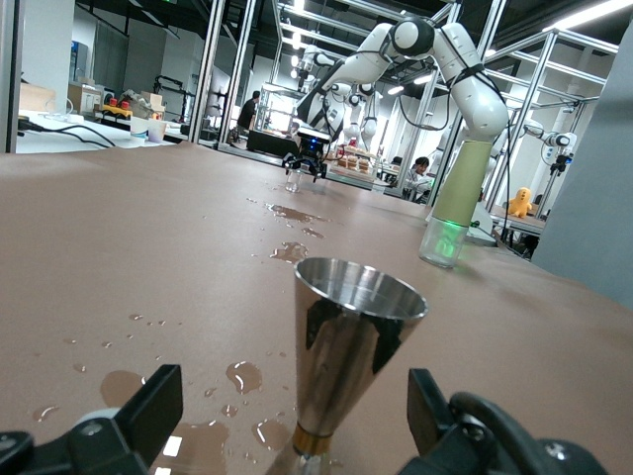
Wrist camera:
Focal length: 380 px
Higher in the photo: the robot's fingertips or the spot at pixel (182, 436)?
the robot's fingertips
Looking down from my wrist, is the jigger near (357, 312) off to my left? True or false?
false
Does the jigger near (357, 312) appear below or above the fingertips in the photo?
above
